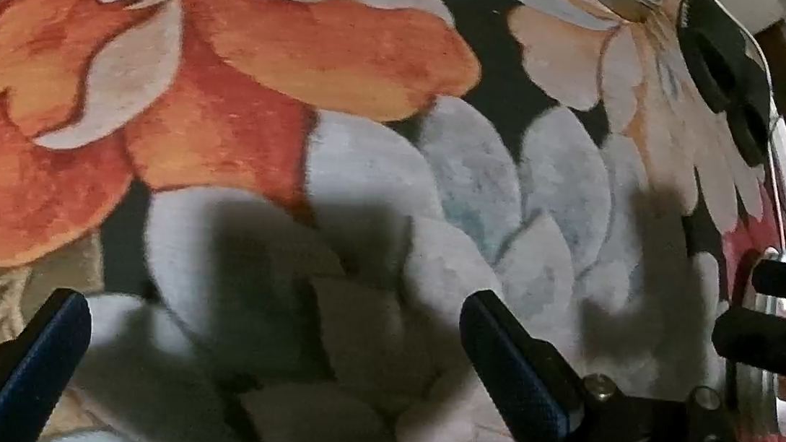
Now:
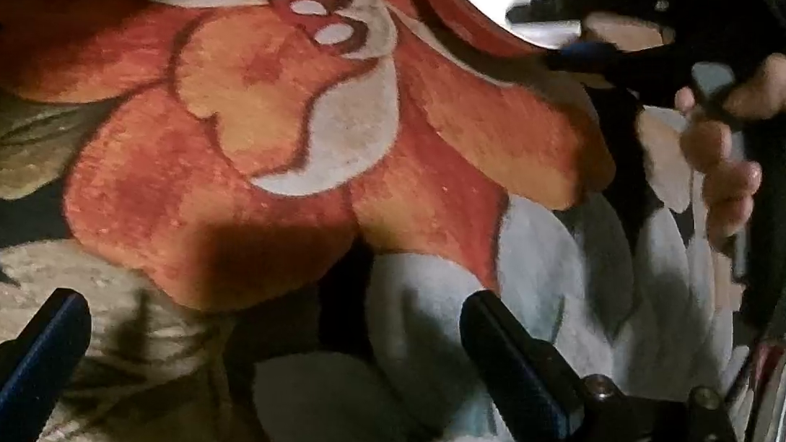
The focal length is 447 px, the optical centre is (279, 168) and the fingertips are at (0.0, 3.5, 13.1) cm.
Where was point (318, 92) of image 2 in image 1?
[98, 48]
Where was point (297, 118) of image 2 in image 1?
[76, 76]
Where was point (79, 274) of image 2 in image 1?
out of view
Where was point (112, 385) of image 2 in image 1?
out of view
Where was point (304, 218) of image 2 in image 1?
[81, 167]
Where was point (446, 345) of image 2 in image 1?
[243, 281]
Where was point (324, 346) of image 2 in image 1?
[108, 289]
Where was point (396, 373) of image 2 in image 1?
[188, 313]
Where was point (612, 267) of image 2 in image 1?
[483, 178]
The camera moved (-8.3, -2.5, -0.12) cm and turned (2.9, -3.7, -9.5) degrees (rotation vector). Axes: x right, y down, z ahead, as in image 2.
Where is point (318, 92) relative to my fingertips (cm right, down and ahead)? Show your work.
Same point in image 1: (98, 48)
Lens distortion: too large to triangulate
Estimated depth ≈ 20.8 cm
Right of the camera = (x - centre x) · depth / focal length = (318 - 279) · 20.8 / 447 = 1.8 cm
Down from the camera = (y - centre y) · depth / focal length = (92 - 168) · 20.8 / 447 = -3.5 cm
Offset = (right, down, depth) - fingertips = (1.8, -3.5, 20.8) - (0.0, 3.5, 13.1) = (1.8, -7.0, 7.7) cm
Between the fingers? no
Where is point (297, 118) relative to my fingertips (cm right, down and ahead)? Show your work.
Same point in image 1: (76, 76)
Lens distortion: too large to triangulate
Estimated depth ≈ 20.1 cm
Right of the camera = (x - centre x) · depth / focal length = (297 - 279) · 20.1 / 447 = 0.8 cm
Down from the camera = (y - centre y) · depth / focal length = (118 - 168) · 20.1 / 447 = -2.2 cm
Offset = (right, down, depth) - fingertips = (0.8, -2.2, 20.1) - (0.0, 3.5, 13.1) = (0.8, -5.7, 7.0) cm
Between the fingers? no
